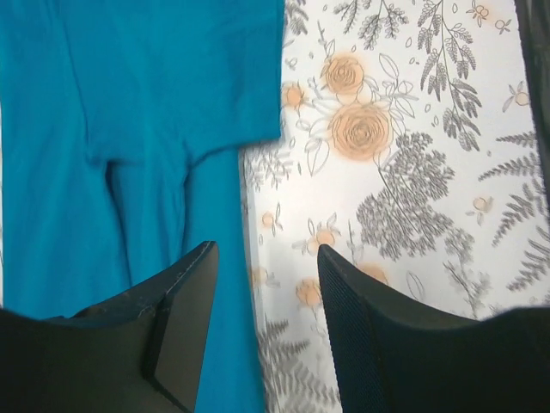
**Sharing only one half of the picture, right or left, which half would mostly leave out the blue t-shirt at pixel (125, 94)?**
right

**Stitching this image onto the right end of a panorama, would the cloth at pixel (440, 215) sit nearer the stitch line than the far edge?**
no

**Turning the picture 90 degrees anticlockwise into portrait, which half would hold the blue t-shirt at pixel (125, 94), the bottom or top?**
bottom

